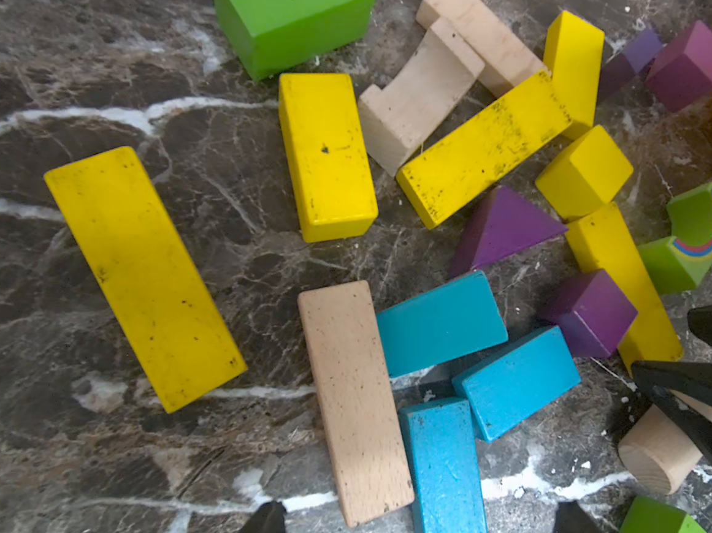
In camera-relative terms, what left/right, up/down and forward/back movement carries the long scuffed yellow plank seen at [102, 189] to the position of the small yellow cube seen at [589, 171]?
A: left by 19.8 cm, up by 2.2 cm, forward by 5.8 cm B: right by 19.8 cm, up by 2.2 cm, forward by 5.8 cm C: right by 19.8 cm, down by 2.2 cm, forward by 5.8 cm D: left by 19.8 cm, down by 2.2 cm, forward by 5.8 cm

B

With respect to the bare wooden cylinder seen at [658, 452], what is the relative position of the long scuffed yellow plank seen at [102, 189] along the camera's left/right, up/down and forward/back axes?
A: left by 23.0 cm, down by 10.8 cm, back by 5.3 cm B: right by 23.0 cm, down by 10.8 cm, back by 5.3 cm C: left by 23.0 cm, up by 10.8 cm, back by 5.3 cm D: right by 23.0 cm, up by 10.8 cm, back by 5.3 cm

C

